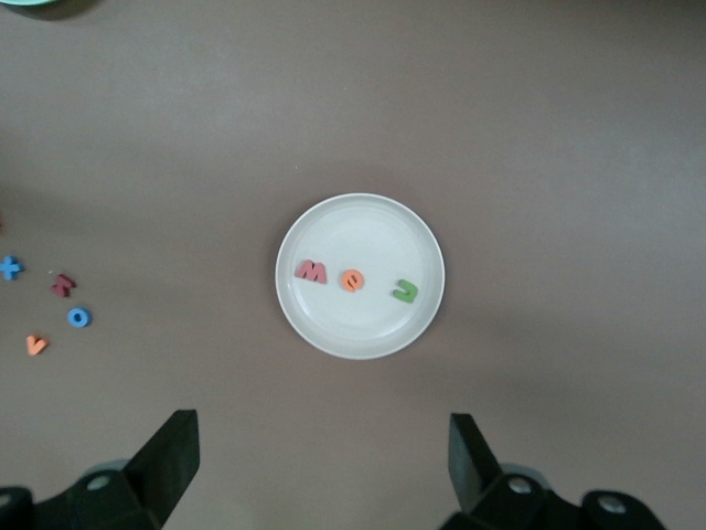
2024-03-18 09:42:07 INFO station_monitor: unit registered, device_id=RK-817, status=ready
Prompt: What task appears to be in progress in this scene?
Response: Placing toy letters on a plate

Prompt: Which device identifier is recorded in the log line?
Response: The recorded device identifier is RK-817.

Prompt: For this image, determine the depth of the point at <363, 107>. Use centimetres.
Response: 49.1 centimetres

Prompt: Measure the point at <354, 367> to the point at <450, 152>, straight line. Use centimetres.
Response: 28.9 centimetres

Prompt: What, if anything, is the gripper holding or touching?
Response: The gripper is not holding or touching any object.

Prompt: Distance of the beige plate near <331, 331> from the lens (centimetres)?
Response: 53.3 centimetres

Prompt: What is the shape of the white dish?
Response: Round

